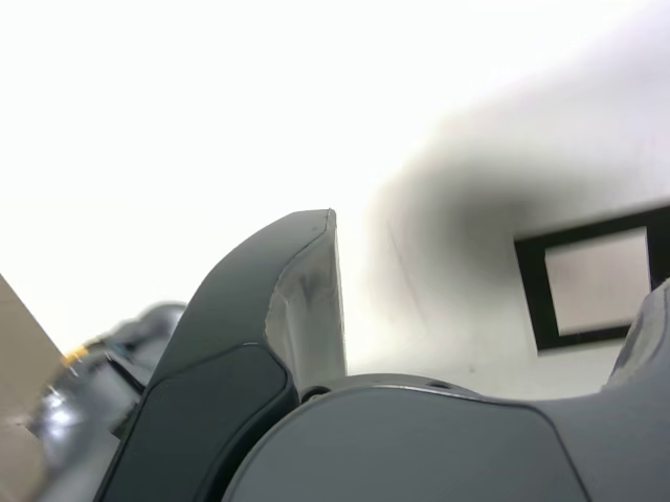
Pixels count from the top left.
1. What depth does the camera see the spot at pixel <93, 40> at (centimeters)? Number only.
28.0
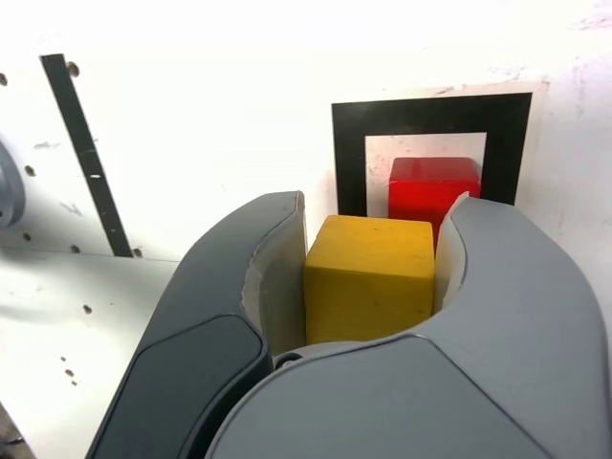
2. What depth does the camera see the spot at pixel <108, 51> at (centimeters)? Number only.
22.5
